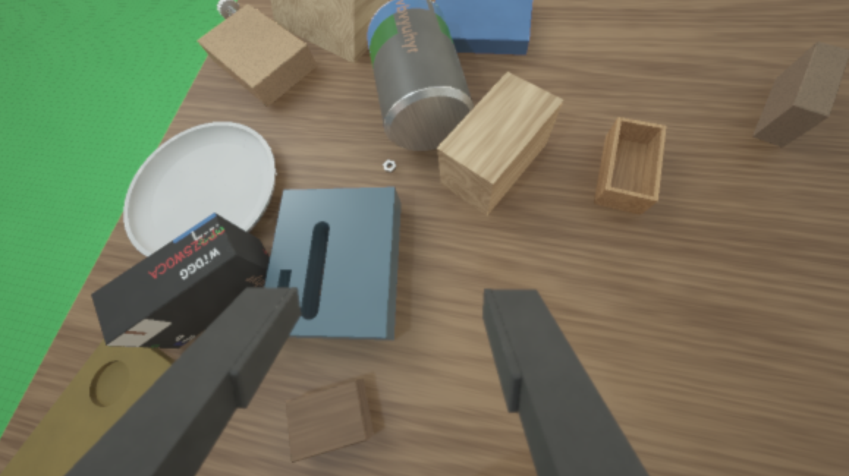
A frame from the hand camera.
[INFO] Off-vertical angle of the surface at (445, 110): 0 degrees
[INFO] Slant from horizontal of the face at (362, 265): 0 degrees
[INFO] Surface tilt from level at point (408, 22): 1 degree
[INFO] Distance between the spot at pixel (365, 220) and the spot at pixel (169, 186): 21.0 cm
